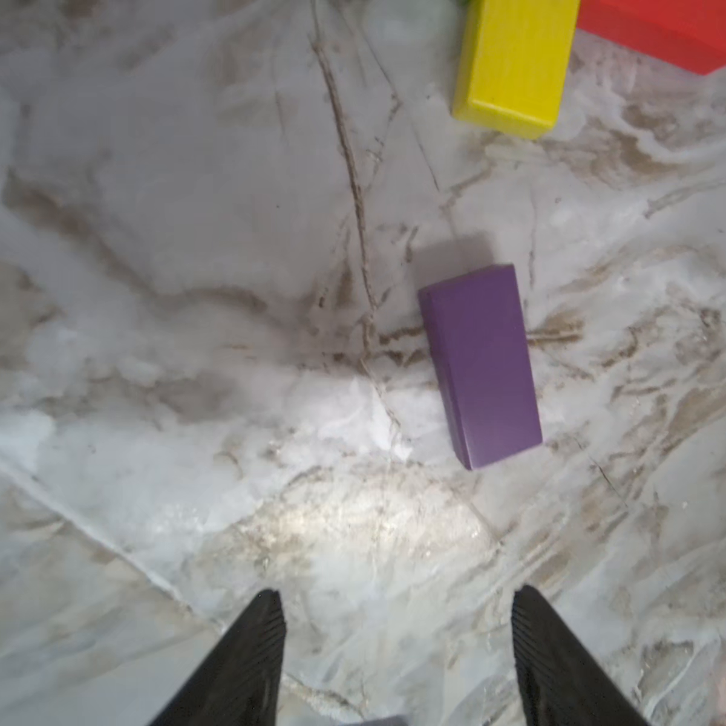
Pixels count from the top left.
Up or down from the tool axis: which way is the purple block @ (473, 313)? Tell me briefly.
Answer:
Go up.
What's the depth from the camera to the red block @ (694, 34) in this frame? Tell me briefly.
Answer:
I'd estimate 12.5 centimeters.
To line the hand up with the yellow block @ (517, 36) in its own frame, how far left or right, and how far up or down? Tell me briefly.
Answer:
Move 3.3 centimeters right and 11.6 centimeters up.
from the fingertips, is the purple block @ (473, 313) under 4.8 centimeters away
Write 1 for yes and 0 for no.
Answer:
0
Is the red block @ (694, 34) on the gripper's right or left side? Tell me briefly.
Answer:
It's right for the red block @ (694, 34).
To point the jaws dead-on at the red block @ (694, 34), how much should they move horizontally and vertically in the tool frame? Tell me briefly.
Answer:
The gripper should go 9.1 centimeters right and 11.9 centimeters up.
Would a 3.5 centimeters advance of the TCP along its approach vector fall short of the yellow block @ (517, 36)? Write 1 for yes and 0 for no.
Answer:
1
